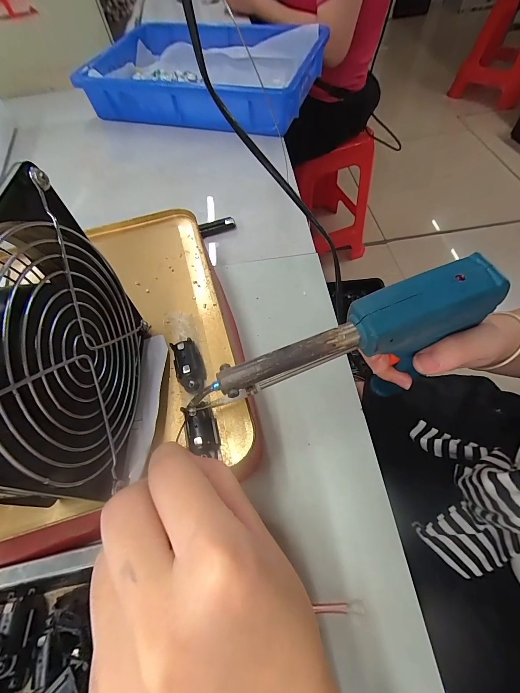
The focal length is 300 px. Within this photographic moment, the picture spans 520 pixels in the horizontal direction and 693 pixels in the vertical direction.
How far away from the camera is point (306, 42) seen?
20.41 inches

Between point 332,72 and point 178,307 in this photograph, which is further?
point 332,72

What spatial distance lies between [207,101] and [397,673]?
0.621 meters

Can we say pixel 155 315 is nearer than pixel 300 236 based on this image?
Yes

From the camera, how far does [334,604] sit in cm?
18.1

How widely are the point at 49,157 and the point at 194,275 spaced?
20.41 inches

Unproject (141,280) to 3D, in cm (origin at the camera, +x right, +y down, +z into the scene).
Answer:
(-9.7, -5.5, 24.6)

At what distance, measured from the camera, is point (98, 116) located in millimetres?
519

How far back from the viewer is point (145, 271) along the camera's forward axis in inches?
9.83

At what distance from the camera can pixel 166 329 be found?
0.221 metres

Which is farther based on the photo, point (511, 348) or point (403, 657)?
point (511, 348)

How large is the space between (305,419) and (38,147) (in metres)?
0.667

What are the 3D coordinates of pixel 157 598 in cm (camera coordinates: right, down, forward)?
(-2.8, 7.0, 8.3)

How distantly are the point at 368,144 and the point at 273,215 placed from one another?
87.7 cm

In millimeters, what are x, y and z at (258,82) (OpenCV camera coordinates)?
(-4, -528, 598)

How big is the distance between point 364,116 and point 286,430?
113.1 centimetres

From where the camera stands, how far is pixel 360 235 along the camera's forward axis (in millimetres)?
1284

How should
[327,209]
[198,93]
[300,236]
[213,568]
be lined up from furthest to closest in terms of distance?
[327,209]
[198,93]
[300,236]
[213,568]

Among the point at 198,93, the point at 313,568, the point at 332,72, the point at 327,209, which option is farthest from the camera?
the point at 327,209

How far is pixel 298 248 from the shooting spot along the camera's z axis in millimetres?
338

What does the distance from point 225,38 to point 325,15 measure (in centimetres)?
27.1

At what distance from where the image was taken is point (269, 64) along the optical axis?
555 mm

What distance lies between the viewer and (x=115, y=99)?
47.5 centimetres
